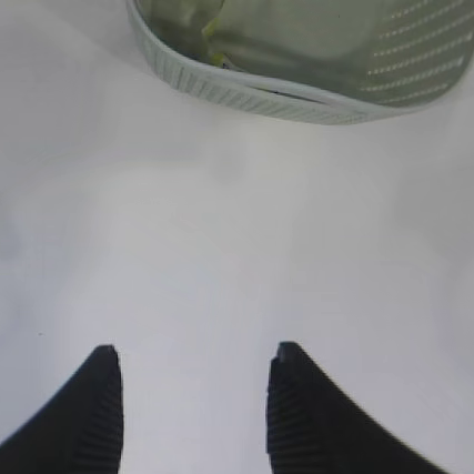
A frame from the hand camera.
The lateral correction needed for the basket near (309, 89) is to the right.
The forward offset of the basket near (309, 89) from the gripper's fingertips along the gripper's pointing direction is 121mm.
